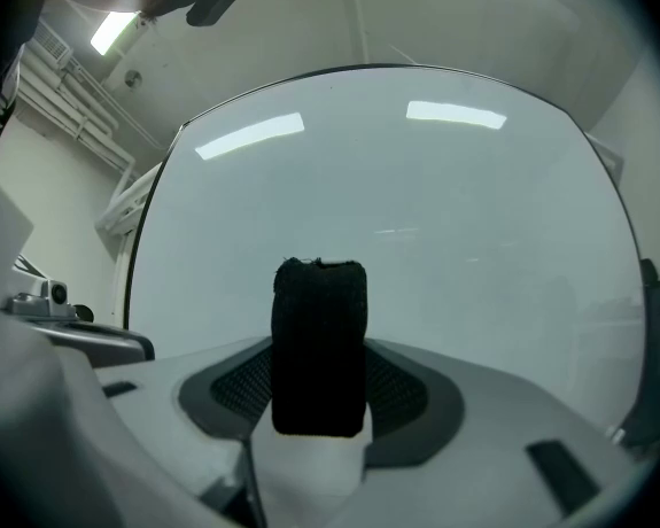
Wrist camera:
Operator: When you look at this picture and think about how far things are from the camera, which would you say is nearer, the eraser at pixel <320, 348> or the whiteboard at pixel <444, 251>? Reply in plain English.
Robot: Of the eraser at pixel <320, 348> and the whiteboard at pixel <444, 251>, nearest the camera position is the eraser.
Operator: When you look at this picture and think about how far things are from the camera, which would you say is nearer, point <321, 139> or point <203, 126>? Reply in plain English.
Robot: Of point <321, 139> and point <203, 126>, nearest the camera position is point <321, 139>.
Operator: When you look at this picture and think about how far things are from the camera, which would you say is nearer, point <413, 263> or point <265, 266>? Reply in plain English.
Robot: Of point <413, 263> and point <265, 266>, nearest the camera position is point <413, 263>.
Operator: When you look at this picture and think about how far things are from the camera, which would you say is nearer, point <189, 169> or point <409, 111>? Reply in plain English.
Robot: Of point <189, 169> and point <409, 111>, nearest the camera position is point <409, 111>.
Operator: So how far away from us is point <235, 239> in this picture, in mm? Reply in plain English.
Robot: The depth of point <235, 239> is 185 millimeters.
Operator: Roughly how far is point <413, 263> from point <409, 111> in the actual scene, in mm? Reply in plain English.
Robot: distance from point <413, 263> to point <409, 111> is roughly 240 millimeters
